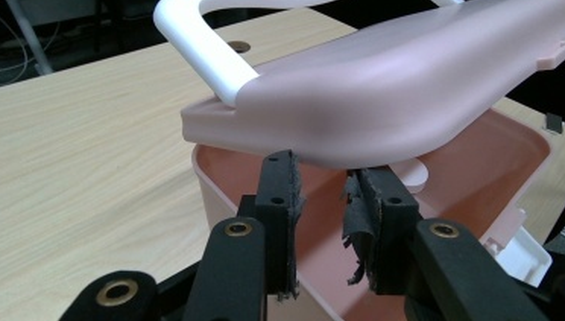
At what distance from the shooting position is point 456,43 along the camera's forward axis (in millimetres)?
95

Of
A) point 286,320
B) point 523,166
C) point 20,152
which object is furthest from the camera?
point 20,152

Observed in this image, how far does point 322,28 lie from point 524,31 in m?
0.585

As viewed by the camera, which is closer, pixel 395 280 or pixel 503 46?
pixel 395 280

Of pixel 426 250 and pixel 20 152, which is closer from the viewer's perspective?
pixel 426 250

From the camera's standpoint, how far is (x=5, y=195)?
33.1 cm

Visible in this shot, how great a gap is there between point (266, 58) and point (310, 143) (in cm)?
49.5

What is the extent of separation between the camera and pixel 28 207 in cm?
32.2

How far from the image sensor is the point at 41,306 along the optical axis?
25.6 cm

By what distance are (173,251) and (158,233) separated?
25 mm

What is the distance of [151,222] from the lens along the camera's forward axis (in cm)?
31.6

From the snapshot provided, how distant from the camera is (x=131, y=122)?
1.384 feet

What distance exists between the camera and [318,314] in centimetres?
14.7

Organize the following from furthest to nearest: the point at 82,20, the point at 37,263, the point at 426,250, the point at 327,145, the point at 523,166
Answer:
the point at 82,20 → the point at 37,263 → the point at 523,166 → the point at 327,145 → the point at 426,250

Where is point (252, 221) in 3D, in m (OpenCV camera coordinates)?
(-0.006, 0.013, 0.072)

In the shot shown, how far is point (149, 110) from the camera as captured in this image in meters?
0.441

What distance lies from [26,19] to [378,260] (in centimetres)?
180.4

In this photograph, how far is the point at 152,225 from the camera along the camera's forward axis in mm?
313

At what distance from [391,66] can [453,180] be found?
25.8 cm

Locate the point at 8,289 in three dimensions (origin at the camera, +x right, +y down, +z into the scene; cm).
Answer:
(-21.6, 10.2, 26.5)

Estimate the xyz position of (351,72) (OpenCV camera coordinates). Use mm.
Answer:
(18, -23, 86)

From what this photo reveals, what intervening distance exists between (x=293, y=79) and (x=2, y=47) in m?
2.244
